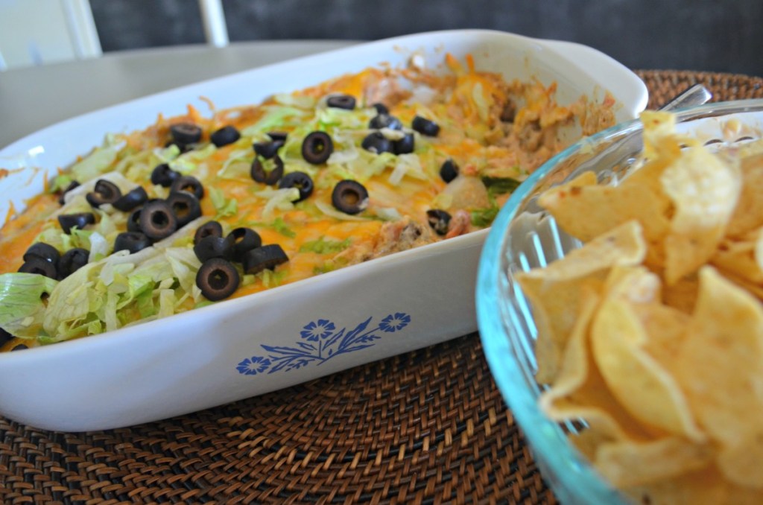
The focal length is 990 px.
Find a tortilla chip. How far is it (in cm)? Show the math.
Pixel: (568, 288)
Endpoints: (536, 377), (631, 221)
Size in pixels = √((631 − 536)² + (377 − 221)²) = 183 px
True size ≈ 6.3 cm
Distance from the camera = focal length × true size ÷ size in pixels = 990 × 6.3 ÷ 183 = 34.1 cm
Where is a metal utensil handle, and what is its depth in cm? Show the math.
Pixel: (689, 98)
Endpoints: (660, 109), (708, 91)
Size in pixels = √((708 − 660)² + (109 − 91)²) = 51 px
True size ≈ 2.6 cm
Distance from the camera = focal length × true size ÷ size in pixels = 990 × 2.6 ÷ 51 = 50.5 cm
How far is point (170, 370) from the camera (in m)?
0.421
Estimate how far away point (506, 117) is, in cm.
62.0
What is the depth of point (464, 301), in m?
0.455
